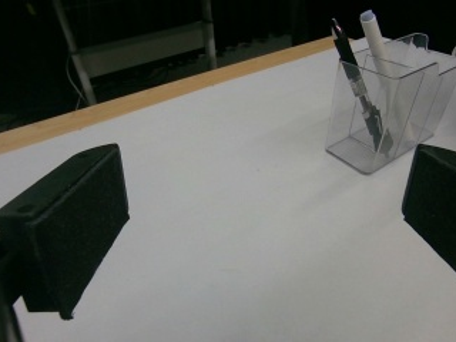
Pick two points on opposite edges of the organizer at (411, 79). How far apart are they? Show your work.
Physical span ≈ 16.3 cm
Opposite edges: (355, 168), (415, 34)
Apparent span = √((415 - 355)² + (168 - 34)²) = 147 px
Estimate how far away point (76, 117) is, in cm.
46.2
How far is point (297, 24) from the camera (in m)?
1.53
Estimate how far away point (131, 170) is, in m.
0.33
